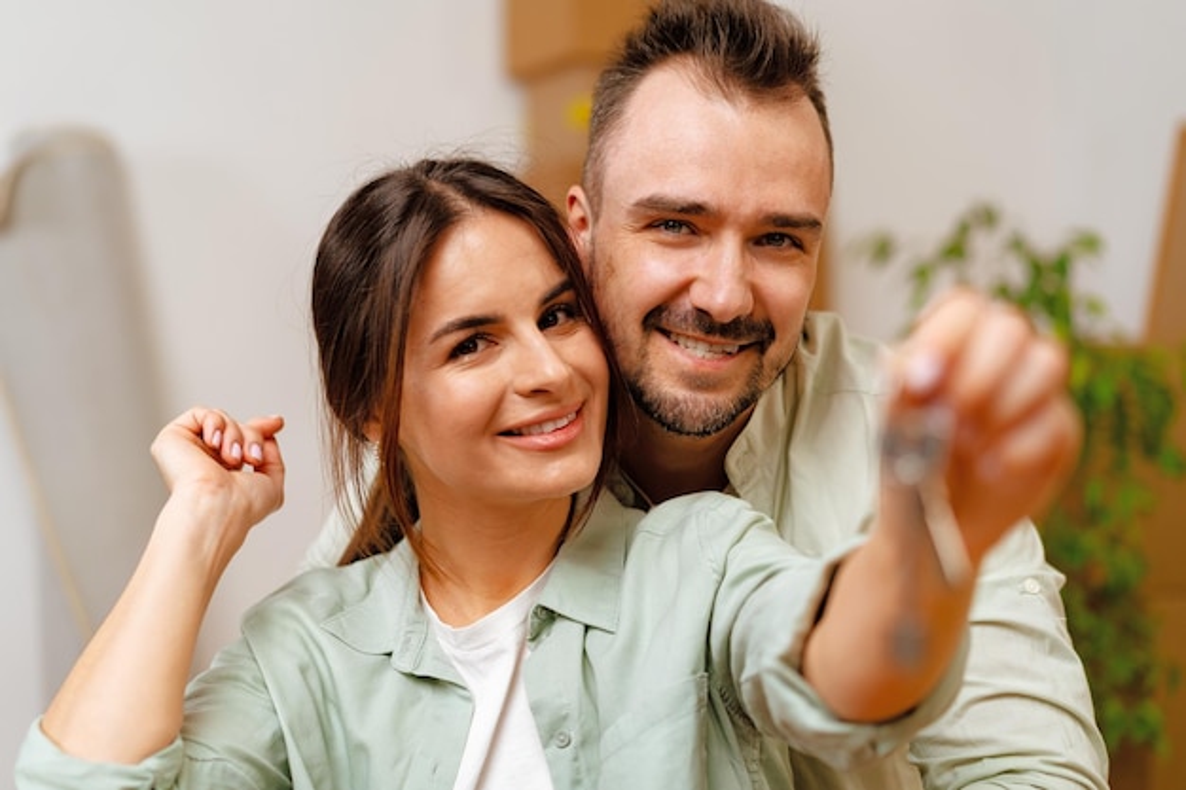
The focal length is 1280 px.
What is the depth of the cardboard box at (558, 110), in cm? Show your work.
Edges: (563, 71), (562, 162)
Physical size ≈ 17.6 cm
Size in the image = √((563 - 562)² + (162 - 71)²) = 91 px
Distance from the camera = focal length · physical size / size in the image = 1280 · 17.6 / 91 = 247.6 cm
